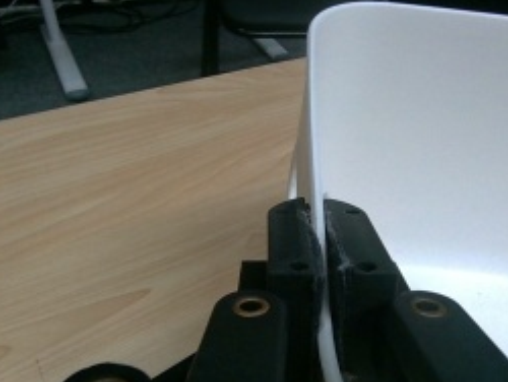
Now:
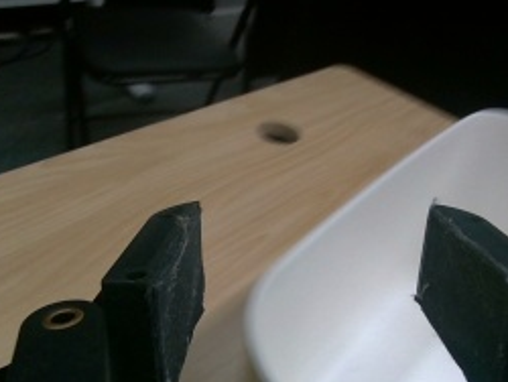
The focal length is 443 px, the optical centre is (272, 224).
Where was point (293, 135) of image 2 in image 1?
hidden
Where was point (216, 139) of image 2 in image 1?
hidden
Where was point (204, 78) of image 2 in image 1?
hidden
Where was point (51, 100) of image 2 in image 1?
[192, 56]
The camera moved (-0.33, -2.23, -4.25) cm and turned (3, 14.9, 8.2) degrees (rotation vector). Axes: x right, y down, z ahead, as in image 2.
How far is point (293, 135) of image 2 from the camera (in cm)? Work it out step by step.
In image 1: hidden, so can't triangulate
Estimated depth: about 50.7 cm
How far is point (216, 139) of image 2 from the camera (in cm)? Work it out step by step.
In image 1: hidden, so can't triangulate
Estimated depth: about 47.2 cm
